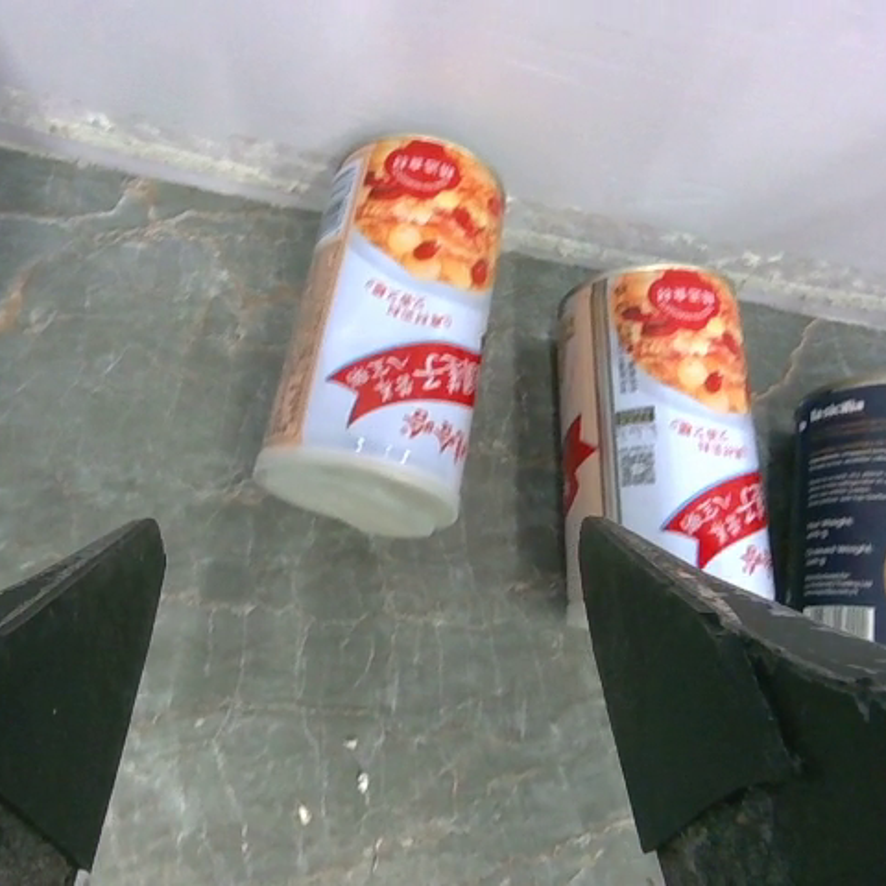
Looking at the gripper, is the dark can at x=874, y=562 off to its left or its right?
Right.
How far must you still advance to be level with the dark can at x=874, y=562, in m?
0.039 m.
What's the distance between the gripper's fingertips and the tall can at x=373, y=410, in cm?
6.4 cm.
